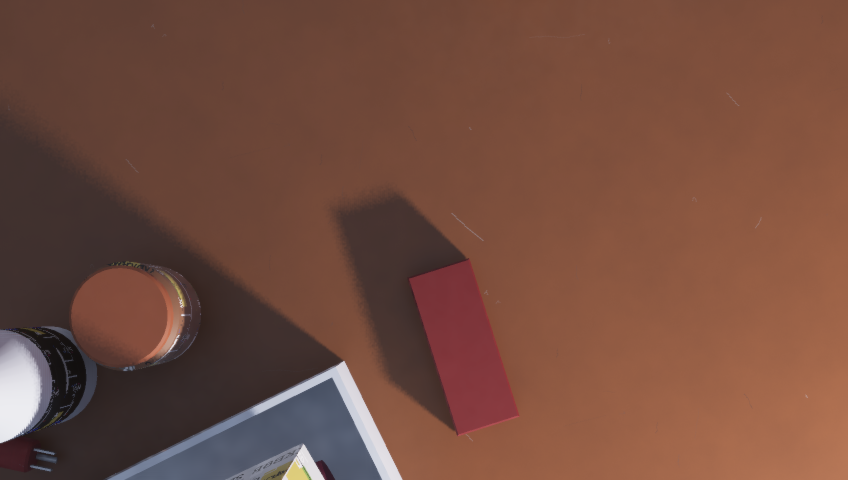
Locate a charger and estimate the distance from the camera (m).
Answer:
(24, 454), 1.190 m

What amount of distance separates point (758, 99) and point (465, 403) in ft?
1.08

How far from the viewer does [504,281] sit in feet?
4.05

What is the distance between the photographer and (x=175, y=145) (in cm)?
123.8

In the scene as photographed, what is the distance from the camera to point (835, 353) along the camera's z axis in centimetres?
123.2

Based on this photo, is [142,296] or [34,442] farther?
[34,442]

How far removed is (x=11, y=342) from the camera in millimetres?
1042

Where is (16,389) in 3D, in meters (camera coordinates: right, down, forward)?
(-0.262, 0.096, 1.023)

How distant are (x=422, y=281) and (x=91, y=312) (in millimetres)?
252

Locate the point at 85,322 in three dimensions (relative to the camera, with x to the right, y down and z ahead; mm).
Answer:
(-233, 57, 1096)

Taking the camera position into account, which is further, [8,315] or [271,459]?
[8,315]

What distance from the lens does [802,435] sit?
123.0 cm

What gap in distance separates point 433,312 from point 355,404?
114 mm

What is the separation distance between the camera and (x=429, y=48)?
124.1 centimetres

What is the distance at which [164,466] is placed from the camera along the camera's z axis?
1.23 meters

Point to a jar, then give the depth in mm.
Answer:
[134, 315], 1096 mm

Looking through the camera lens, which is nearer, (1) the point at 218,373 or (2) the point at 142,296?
(2) the point at 142,296

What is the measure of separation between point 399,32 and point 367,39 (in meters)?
0.03

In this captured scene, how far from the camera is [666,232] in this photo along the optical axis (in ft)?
4.05
